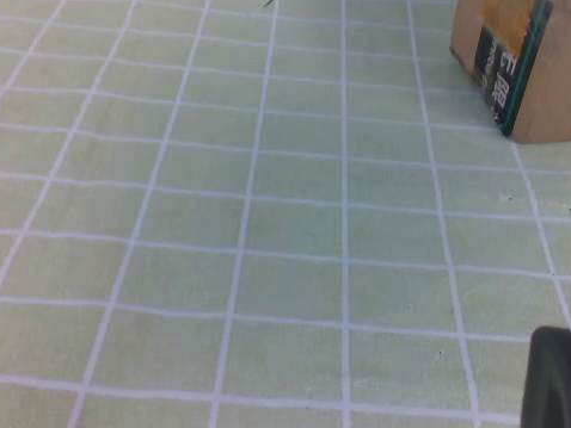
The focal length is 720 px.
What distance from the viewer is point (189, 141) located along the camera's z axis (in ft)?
1.25

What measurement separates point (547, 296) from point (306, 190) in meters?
0.12

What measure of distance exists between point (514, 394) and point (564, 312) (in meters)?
0.05

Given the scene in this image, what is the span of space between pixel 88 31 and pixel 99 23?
0.01m

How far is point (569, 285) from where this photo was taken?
307 millimetres

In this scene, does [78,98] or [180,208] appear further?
[78,98]

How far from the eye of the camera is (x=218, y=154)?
37.3 centimetres

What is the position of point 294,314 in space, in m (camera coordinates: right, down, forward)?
(0.004, 0.041, 0.291)

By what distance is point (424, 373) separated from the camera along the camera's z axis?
27.0 cm

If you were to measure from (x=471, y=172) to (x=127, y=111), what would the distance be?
7.39 inches

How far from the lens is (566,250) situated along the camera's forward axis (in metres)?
0.32

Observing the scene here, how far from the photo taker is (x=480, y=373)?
0.27 meters

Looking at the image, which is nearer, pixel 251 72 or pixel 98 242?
pixel 98 242

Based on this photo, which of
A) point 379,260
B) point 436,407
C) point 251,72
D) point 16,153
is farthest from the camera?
point 251,72

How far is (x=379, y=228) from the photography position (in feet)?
1.09

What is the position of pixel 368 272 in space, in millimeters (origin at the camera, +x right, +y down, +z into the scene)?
(36, 25, 310)

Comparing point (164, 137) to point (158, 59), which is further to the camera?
point (158, 59)

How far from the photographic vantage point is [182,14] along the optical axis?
1.608 ft

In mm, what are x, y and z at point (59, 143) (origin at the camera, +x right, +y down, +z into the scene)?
(-115, -36, 375)

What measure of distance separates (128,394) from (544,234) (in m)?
0.20

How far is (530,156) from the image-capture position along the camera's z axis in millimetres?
379

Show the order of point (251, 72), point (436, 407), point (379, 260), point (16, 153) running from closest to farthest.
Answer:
point (436, 407) → point (379, 260) → point (16, 153) → point (251, 72)

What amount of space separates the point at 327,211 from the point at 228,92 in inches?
4.60
